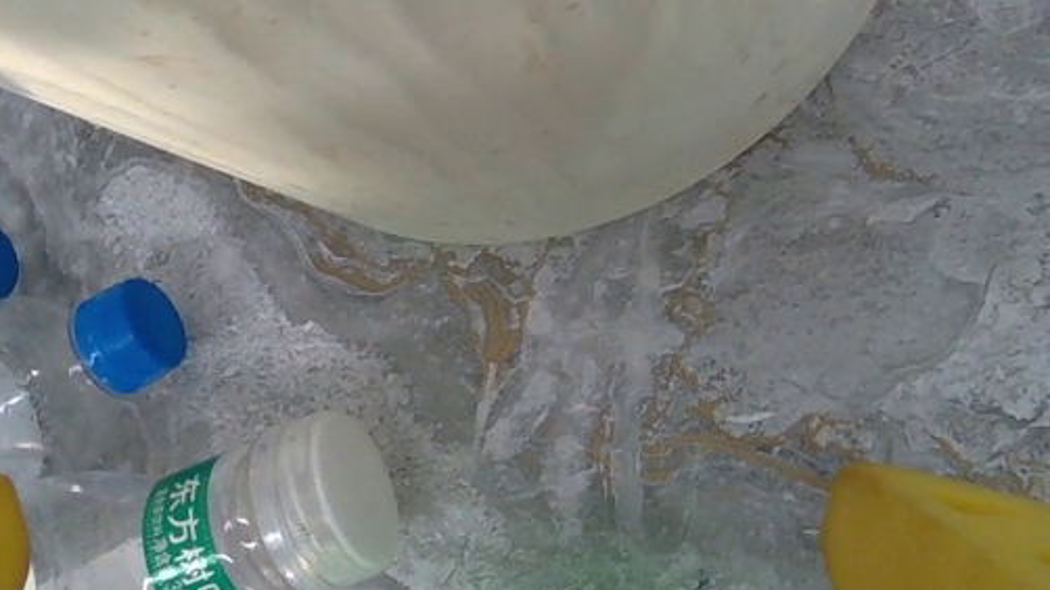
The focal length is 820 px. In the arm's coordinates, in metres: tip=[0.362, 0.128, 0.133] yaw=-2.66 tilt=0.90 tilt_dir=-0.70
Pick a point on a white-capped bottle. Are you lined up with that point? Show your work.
White-capped bottle: pixel (147, 565)
Where the gripper would land if lowered vertically: (636, 509)
Gap right in the image ~ -0.102 m
Gap up in the image ~ -0.011 m
Image right, in the arm's axes = (cos(yaw), sin(yaw)) = (cos(-2.66), sin(-2.66)) = (-0.886, -0.463)
Image up, in the arm's axes = (-sin(yaw), cos(yaw)) = (0.463, -0.886)
Move = gap right * image right + gap up * image up = -0.102 * (-0.886, -0.463) + (-0.011) * (0.463, -0.886) = (0.085, 0.057) m
Target = tip + move = (0.362, 0.128) + (0.085, 0.057) = (0.447, 0.185) m
Length of the move = sqrt(0.085**2 + 0.057**2) = 0.102 m
Lined up (within 0.02 m)? 0.102 >= 0.02, so no
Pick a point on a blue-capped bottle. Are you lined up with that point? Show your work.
Blue-capped bottle: pixel (7, 388)
Where the gripper would land if lowered vertically: (636, 509)
Gap right in the image ~ -0.159 m
Gap up in the image ~ 0.033 m
Image right, in the arm's axes = (cos(yaw), sin(yaw)) = (cos(-2.66), sin(-2.66)) = (-0.886, -0.463)
Image up, in the arm's axes = (-sin(yaw), cos(yaw)) = (0.463, -0.886)
Move = gap right * image right + gap up * image up = -0.159 * (-0.886, -0.463) + 0.033 * (0.463, -0.886) = (0.156, 0.044) m
Target = tip + move = (0.362, 0.128) + (0.156, 0.044) = (0.518, 0.172) m
Length of the move = sqrt(0.156**2 + 0.044**2) = 0.162 m
Lined up (within 0.02 m)? 0.162 >= 0.02, so no
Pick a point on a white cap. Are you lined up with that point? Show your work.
White cap: pixel (323, 498)
Where the gripper would land if lowered vertically: (636, 509)
Gap right in the image ~ -0.058 m
Gap up in the image ~ 0.003 m
Image right, in the arm's axes = (cos(yaw), sin(yaw)) = (cos(-2.66), sin(-2.66)) = (-0.886, -0.463)
Image up, in the arm's axes = (-sin(yaw), cos(yaw)) = (0.463, -0.886)
Move = gap right * image right + gap up * image up = -0.058 * (-0.886, -0.463) + 0.003 * (0.463, -0.886) = (0.053, 0.024) m
Target = tip + move = (0.362, 0.128) + (0.053, 0.024) = (0.415, 0.152) m
Length of the move = sqrt(0.053**2 + 0.024**2) = 0.058 m
Lined up (within 0.02 m)? 0.058 >= 0.02, so no
